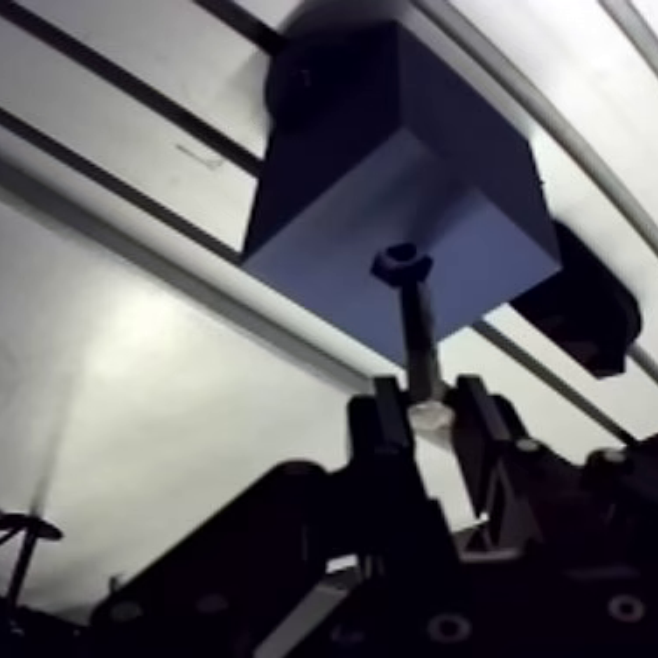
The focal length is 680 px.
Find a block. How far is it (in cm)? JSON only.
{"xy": [401, 182], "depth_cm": 18.5}
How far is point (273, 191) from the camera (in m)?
0.223
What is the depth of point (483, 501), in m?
0.145
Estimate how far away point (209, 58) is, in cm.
23.3
